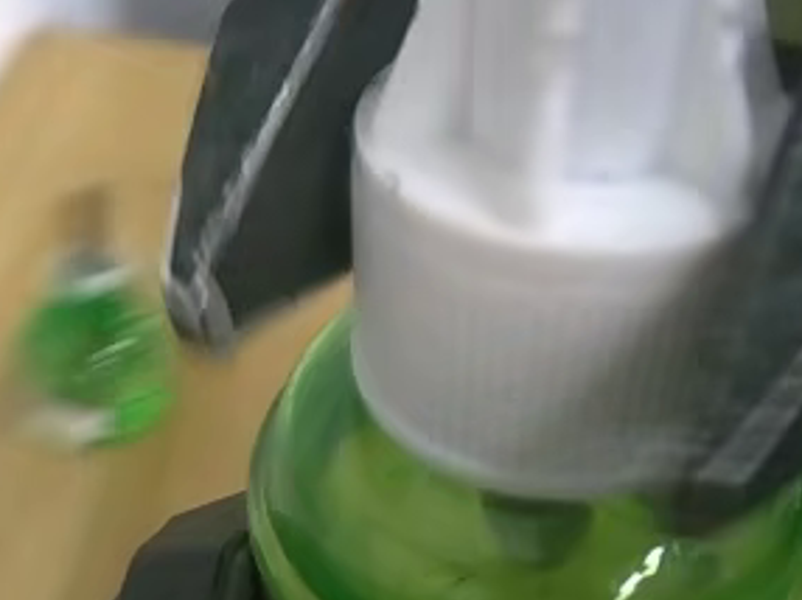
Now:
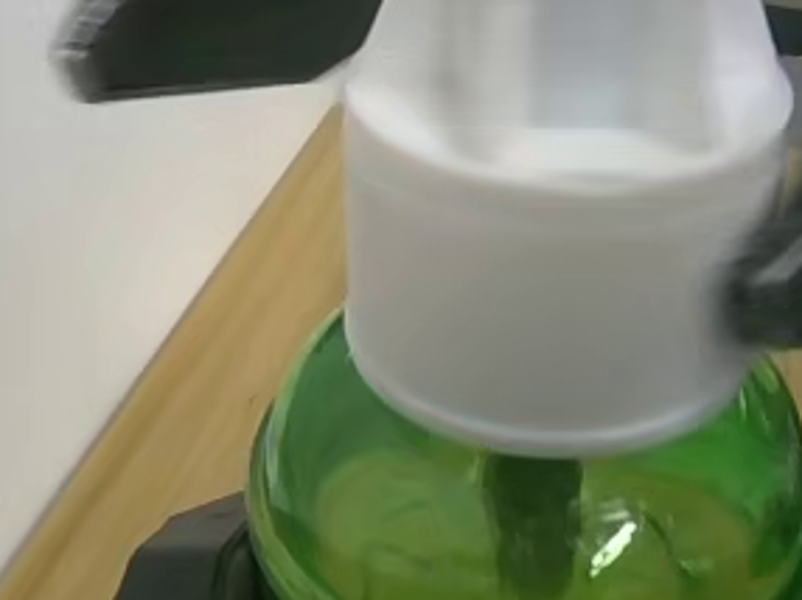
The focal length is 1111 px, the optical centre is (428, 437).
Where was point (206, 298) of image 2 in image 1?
out of view
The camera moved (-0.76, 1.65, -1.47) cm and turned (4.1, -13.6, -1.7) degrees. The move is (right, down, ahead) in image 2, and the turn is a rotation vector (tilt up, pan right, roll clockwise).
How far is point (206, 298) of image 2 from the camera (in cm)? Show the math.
Match in image 1: out of view, so can't triangulate
Depth ~ 45.0 cm
